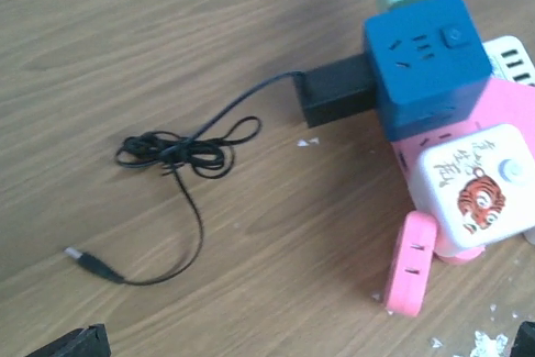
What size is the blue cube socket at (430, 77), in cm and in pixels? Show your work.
Real size ≈ 7.5 cm
Edge pixels: (408, 5), (445, 124)
Apparent size = sqrt((445 - 408)^2 + (124 - 5)^2) = 125 px
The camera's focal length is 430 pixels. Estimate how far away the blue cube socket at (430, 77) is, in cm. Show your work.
Depth = focal length * real size / apparent size = 430 * 7.5 / 125 = 25.8 cm
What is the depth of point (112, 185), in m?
0.258
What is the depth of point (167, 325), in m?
0.240
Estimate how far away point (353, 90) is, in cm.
26.0
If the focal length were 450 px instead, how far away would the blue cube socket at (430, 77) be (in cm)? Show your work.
Depth = focal length * real size / apparent size = 450 * 7.5 / 125 = 27.0 cm
